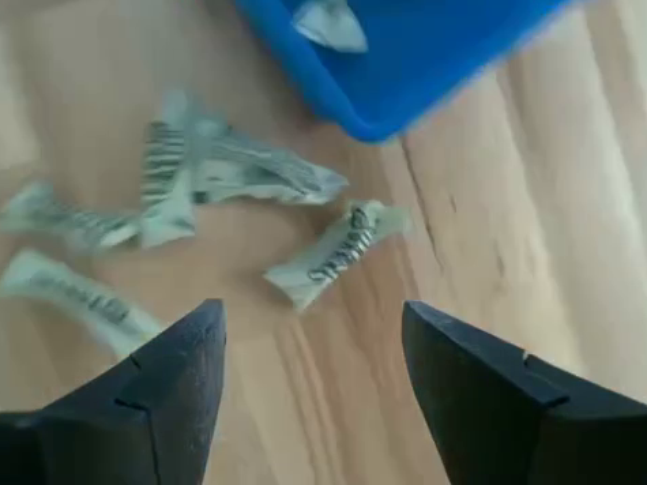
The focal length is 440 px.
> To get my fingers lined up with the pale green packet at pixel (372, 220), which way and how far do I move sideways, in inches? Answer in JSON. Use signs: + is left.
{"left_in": -1.0}
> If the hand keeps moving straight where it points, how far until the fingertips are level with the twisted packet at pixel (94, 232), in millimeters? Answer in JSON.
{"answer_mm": 54}
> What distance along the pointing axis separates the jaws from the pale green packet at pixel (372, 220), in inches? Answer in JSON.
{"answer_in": 2.6}
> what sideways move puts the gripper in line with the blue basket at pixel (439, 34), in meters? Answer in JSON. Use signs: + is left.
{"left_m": -0.050}
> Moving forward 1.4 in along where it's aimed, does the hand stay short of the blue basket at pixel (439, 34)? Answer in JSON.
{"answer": true}
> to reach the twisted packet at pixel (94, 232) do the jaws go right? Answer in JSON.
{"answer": false}
